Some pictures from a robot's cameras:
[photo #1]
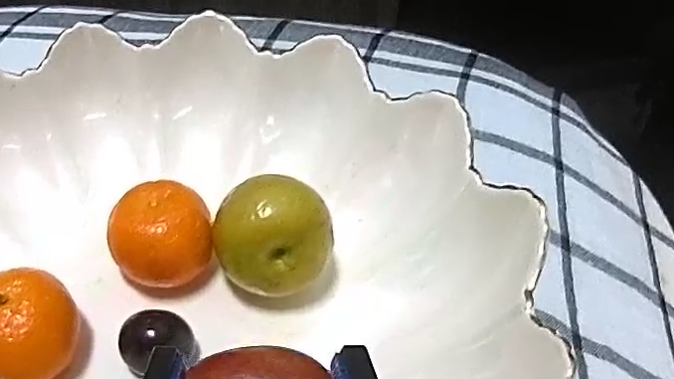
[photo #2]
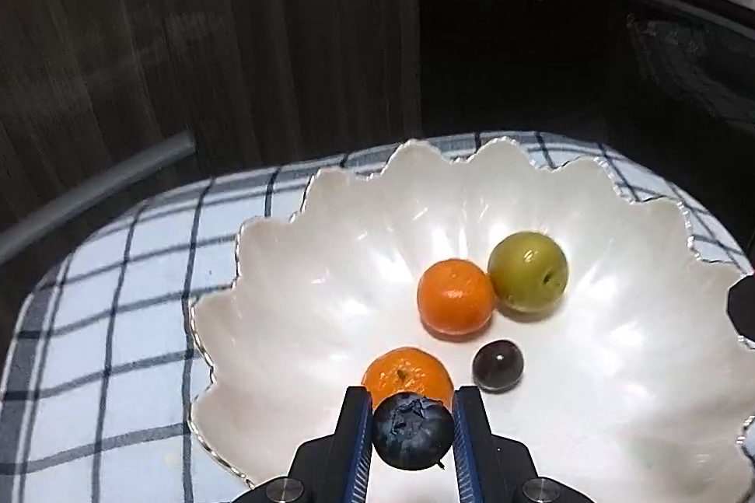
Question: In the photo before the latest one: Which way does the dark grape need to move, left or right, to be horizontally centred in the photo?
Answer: right

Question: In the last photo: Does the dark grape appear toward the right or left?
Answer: right

